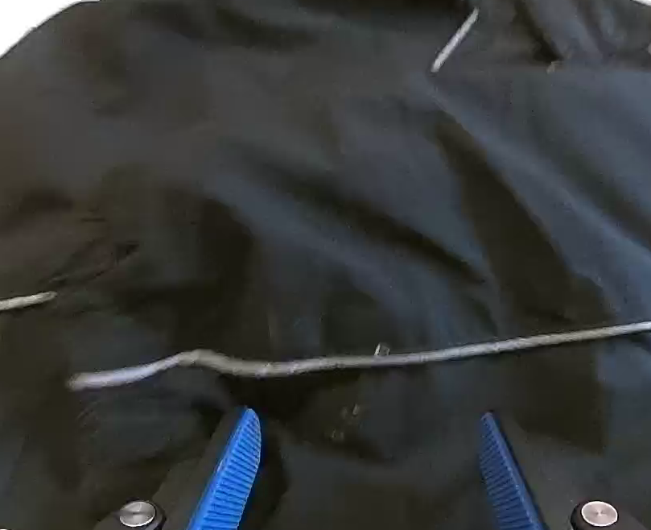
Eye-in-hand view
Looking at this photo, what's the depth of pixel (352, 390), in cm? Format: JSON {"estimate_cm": 13.5}
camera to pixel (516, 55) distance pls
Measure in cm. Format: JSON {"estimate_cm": 20.5}
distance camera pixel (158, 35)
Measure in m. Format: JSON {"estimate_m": 0.176}
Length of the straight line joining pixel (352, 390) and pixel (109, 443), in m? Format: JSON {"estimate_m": 0.072}
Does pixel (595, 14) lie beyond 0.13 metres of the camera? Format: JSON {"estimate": true}
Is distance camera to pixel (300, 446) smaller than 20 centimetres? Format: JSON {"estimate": true}
